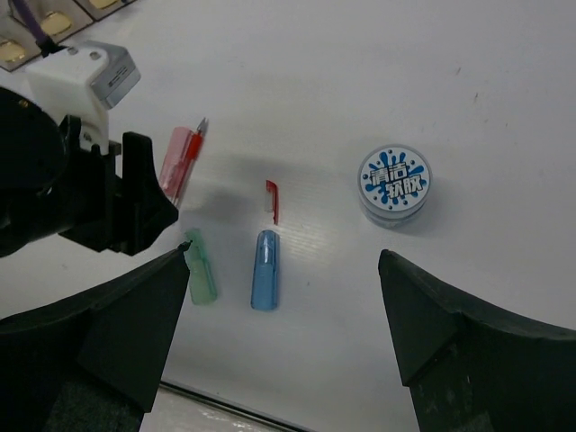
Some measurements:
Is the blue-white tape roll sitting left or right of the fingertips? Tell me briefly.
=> Confirmed: right.
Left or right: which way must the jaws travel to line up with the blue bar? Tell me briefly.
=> Confirmed: left.
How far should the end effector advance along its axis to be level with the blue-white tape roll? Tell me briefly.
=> Approx. 13.4 cm.
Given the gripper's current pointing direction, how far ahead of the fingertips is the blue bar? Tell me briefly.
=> Looks like 11.2 cm.
